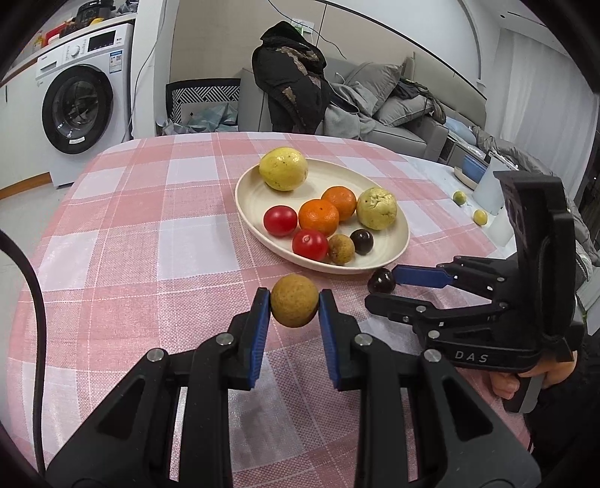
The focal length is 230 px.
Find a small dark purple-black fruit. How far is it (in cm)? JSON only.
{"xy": [361, 238], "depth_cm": 21.3}
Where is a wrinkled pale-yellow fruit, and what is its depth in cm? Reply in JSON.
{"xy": [282, 168], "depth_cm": 24.2}
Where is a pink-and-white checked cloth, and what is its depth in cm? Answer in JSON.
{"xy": [146, 258], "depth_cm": 17.3}
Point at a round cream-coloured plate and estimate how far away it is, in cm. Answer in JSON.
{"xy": [255, 197], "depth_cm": 25.5}
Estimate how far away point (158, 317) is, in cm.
13.9
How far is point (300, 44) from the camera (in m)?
0.80
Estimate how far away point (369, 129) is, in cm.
107.8
